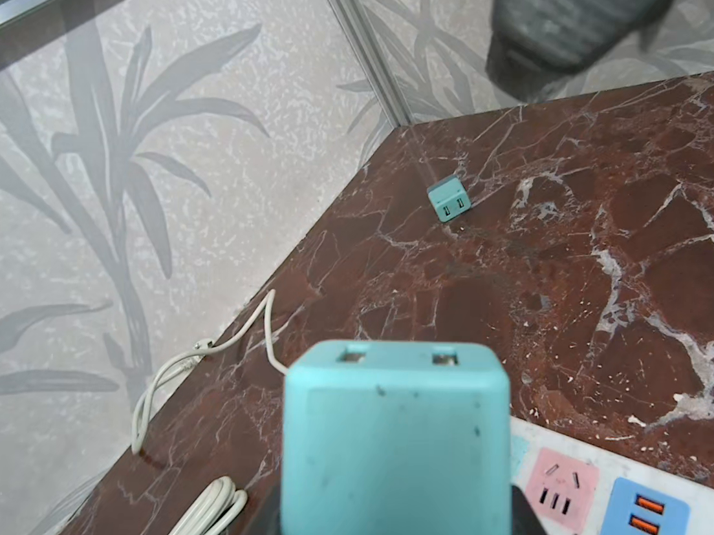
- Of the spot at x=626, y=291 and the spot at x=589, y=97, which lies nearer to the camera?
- The spot at x=626, y=291
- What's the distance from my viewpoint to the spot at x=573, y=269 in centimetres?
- ~36 centimeters
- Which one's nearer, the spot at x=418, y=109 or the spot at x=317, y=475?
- The spot at x=317, y=475
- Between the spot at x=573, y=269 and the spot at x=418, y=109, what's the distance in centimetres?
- ~53 centimeters
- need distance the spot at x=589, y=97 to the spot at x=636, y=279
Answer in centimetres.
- ~31 centimeters
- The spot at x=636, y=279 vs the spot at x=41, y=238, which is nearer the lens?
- The spot at x=636, y=279
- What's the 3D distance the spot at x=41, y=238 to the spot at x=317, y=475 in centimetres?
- ~56 centimeters
